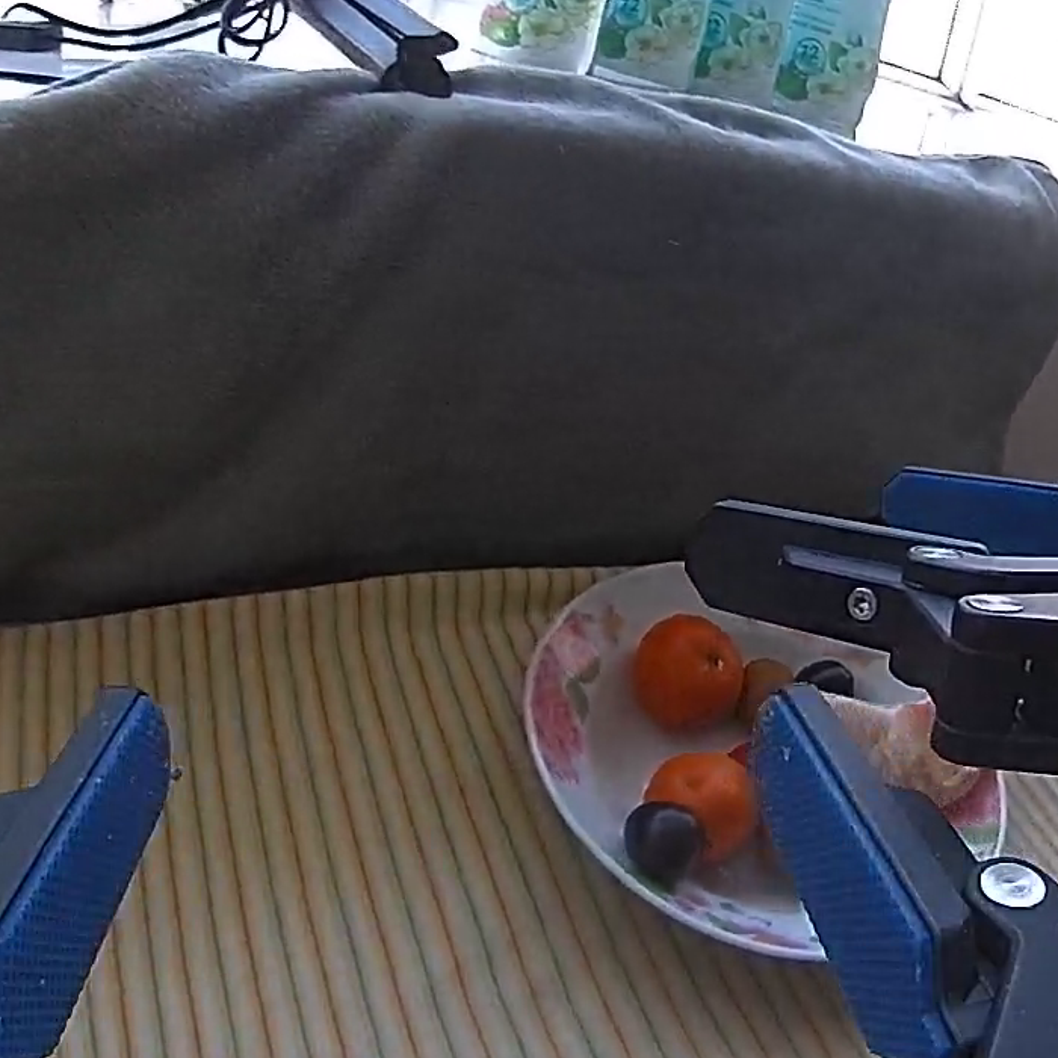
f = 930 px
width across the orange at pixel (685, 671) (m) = 0.039
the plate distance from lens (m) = 0.295
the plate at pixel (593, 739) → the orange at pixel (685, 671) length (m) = 0.040
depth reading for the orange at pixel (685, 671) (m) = 0.305
